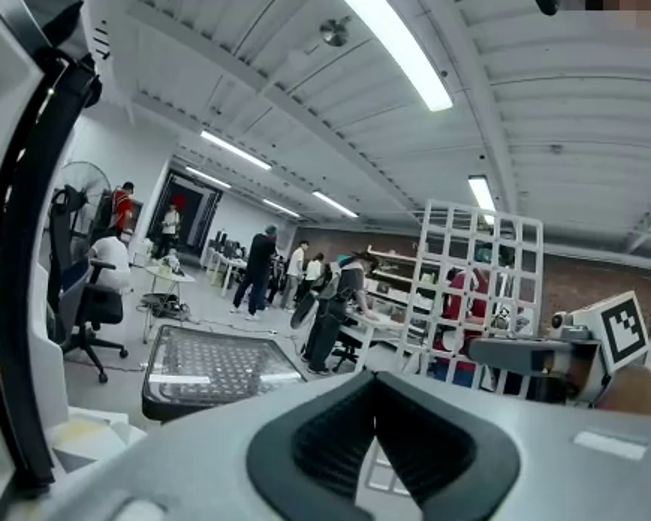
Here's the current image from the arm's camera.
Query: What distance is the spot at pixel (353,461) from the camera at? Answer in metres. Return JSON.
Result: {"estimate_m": 0.082}
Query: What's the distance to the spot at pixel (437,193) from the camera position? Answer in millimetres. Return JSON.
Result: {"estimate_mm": 3393}
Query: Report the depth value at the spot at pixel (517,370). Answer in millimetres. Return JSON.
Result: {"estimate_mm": 150}
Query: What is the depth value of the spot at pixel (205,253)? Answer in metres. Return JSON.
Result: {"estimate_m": 4.709}
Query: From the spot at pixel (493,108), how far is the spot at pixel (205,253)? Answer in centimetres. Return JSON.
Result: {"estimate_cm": 527.2}
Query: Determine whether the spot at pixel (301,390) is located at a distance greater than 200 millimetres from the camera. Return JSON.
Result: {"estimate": false}
